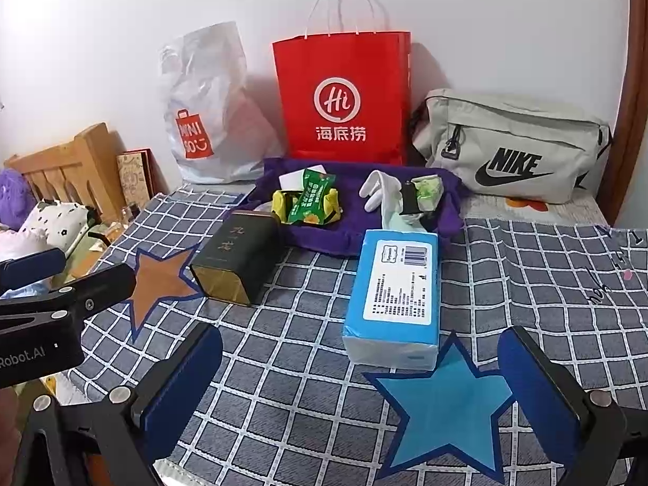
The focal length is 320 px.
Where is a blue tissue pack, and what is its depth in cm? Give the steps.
Location: (390, 327)
Endpoints: (350, 296), (439, 302)
Size in pixels = √((439 − 350)² + (302 − 296)²) = 89 px
Real size ≈ 8.7 cm
Depth = focal length × real size ÷ size in pixels = 320 × 8.7 ÷ 89 = 31.3 cm
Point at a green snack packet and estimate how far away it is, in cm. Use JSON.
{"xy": [308, 211], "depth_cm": 47.4}
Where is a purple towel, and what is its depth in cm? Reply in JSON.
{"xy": [341, 237], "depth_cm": 42.5}
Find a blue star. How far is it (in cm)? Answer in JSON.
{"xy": [448, 408], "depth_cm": 26.5}
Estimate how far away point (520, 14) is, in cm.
46.1
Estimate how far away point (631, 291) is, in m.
0.34
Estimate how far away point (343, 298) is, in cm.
38.8
